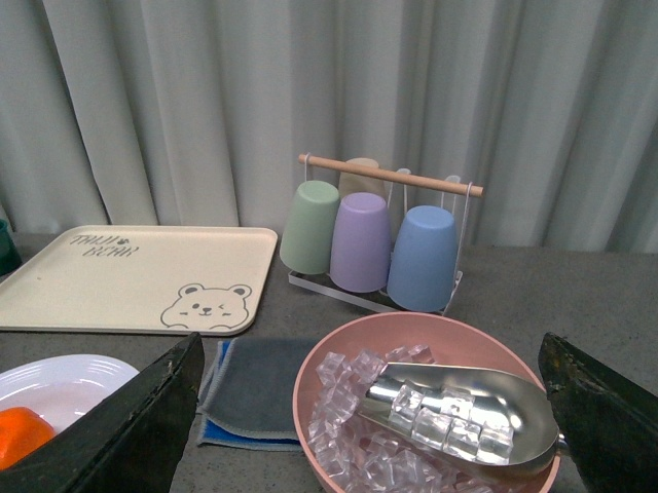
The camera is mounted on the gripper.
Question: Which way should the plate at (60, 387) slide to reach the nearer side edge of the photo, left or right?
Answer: Left.

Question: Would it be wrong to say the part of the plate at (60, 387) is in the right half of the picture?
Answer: Yes.

